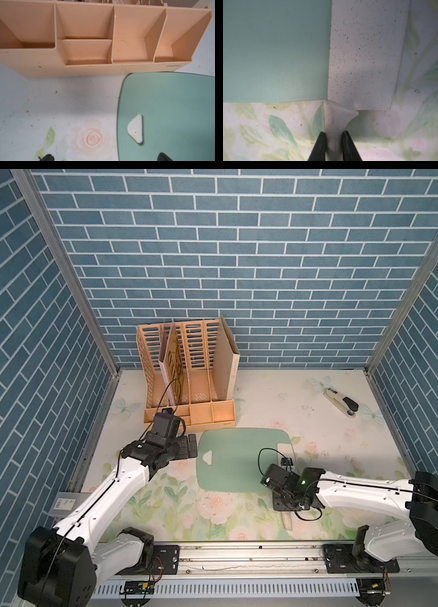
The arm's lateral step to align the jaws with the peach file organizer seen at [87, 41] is 2.8cm to the left.
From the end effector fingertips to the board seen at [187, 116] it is 23.6cm.
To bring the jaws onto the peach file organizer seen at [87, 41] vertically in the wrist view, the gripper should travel 7.7cm up.
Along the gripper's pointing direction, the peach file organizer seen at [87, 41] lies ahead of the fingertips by 11.9cm.
